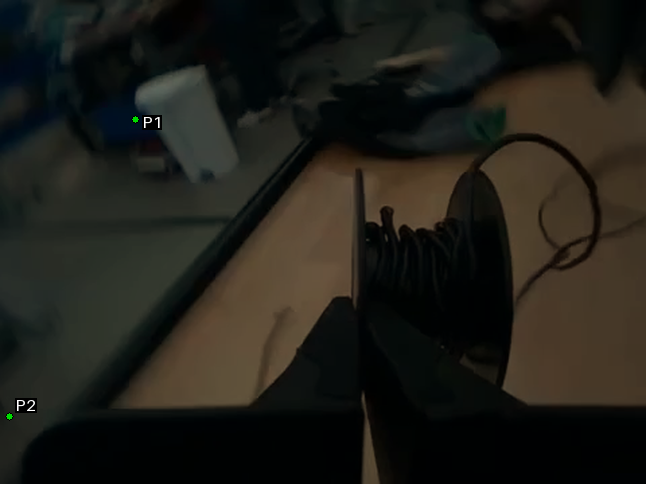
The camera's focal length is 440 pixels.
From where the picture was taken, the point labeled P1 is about 9.4 ft away.
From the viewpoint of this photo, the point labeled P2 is 5.3 ft away.
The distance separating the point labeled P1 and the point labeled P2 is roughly 6.3 ft.
